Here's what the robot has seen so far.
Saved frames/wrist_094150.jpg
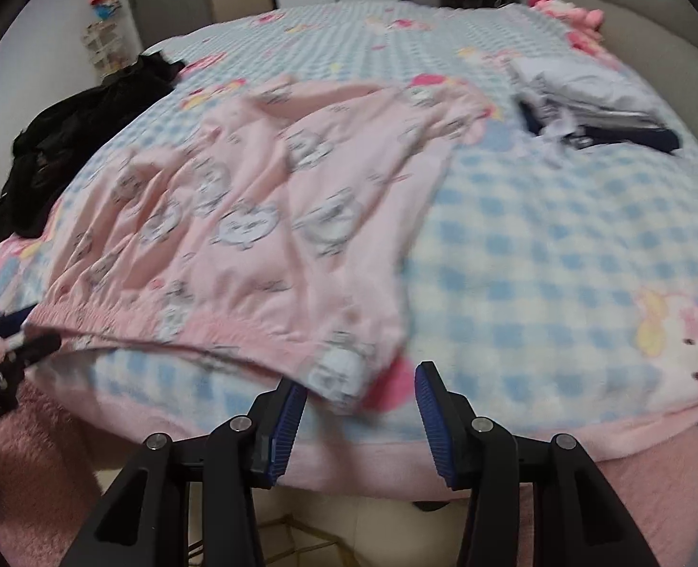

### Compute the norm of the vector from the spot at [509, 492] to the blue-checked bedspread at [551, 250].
Roughly 17.0 centimeters.

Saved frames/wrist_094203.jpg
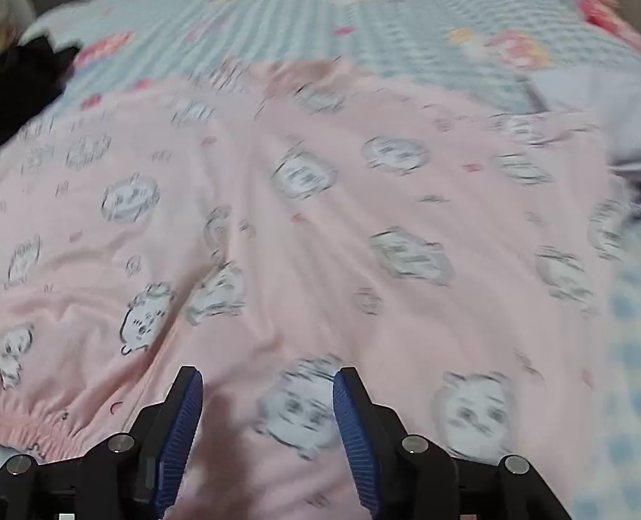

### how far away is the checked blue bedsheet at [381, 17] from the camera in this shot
Roughly 46.3 centimeters.

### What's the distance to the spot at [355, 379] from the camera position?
Roughly 10.7 centimeters.

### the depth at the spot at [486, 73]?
Roughly 34.5 centimeters.

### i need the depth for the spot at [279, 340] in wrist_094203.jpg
Roughly 14.5 centimeters.

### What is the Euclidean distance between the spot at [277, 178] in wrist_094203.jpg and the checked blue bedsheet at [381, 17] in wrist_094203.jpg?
Roughly 43.7 centimeters.

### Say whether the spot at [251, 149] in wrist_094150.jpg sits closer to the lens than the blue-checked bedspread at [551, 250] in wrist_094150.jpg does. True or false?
False.

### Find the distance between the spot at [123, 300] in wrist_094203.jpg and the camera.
Roughly 15.9 centimeters.

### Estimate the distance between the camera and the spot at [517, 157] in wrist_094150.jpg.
Roughly 20.9 centimeters.

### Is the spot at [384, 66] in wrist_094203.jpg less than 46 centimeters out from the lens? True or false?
True.

